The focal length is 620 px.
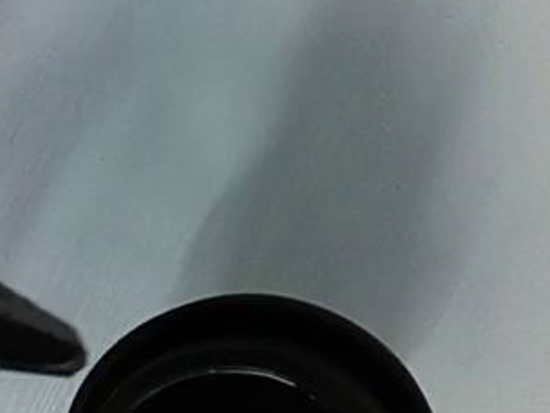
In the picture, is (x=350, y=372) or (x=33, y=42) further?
(x=33, y=42)

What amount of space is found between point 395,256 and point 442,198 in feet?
0.089

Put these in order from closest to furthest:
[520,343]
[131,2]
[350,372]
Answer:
[350,372] → [520,343] → [131,2]

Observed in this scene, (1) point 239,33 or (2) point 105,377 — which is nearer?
(2) point 105,377

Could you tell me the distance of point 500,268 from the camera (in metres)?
0.216

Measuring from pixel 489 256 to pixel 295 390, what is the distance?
0.404ft

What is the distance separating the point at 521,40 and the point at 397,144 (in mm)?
66

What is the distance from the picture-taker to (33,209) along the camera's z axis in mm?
236

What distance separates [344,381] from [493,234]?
12.3 centimetres

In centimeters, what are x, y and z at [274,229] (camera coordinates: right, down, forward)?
(0.0, 0.8, 22.6)

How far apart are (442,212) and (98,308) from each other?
13.3 cm

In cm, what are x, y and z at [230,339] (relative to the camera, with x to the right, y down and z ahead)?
(-0.9, 2.6, 12.2)

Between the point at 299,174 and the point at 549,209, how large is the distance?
3.72 inches

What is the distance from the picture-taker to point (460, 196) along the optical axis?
0.723ft

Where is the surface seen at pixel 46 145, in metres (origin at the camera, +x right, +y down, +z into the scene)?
(-0.092, -0.024, 0.239)

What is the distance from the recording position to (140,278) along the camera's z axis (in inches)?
9.00

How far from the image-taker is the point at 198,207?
0.230 meters

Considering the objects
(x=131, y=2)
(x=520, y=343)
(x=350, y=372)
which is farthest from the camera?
(x=131, y=2)

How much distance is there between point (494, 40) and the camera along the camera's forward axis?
226mm

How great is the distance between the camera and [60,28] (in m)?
0.244

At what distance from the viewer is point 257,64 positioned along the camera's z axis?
23.4 centimetres

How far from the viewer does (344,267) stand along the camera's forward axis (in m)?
0.222

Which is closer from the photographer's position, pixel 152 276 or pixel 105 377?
pixel 105 377
